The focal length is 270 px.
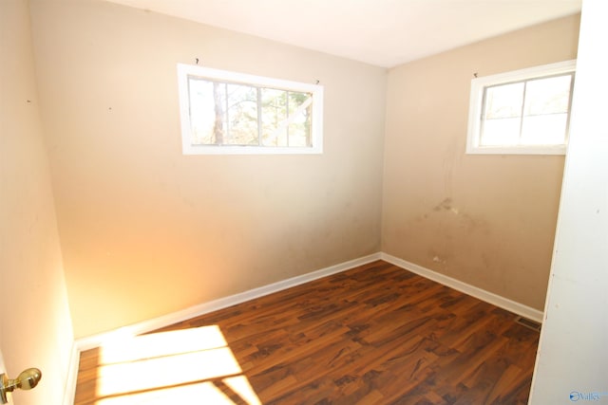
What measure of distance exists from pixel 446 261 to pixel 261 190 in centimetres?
211

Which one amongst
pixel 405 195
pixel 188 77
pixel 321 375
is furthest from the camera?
pixel 405 195

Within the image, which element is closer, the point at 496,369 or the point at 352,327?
the point at 496,369

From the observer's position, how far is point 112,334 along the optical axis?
209cm

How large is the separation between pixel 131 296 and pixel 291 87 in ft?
7.44

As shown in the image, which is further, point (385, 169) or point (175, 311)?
point (385, 169)

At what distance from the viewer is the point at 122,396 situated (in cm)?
161

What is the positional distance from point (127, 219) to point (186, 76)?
119 cm

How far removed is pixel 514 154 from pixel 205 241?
2759 millimetres

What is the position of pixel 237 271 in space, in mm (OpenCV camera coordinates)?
(-633, 655, 2594)

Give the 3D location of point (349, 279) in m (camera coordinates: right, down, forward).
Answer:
(0.51, 0.87, 3.10)

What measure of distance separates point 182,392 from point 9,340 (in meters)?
1.05

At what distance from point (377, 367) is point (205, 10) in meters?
2.75

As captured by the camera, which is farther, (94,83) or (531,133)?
(531,133)

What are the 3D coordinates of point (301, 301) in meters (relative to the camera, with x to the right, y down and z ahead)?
(-0.02, 0.95, 2.64)

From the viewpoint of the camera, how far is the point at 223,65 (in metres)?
2.28

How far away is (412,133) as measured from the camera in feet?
10.2

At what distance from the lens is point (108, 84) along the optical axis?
188 cm

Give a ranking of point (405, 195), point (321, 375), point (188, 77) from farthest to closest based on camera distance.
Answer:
point (405, 195) → point (188, 77) → point (321, 375)

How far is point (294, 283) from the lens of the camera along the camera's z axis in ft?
9.74

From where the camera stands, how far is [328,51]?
2.79 m

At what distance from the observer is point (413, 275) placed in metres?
3.20

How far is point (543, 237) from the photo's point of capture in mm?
2256
